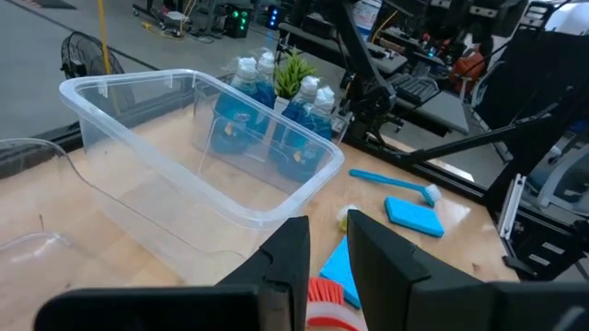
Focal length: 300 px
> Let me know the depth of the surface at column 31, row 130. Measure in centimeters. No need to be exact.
178 centimeters from the camera.
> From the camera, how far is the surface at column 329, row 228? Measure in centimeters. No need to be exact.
Estimated at 46 centimeters.
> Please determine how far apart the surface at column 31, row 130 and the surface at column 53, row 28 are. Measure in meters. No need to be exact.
Straight line: 2.08 meters.
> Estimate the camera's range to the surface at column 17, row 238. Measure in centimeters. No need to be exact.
It's roughly 29 centimeters from the lens.
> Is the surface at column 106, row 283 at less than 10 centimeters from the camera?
No.
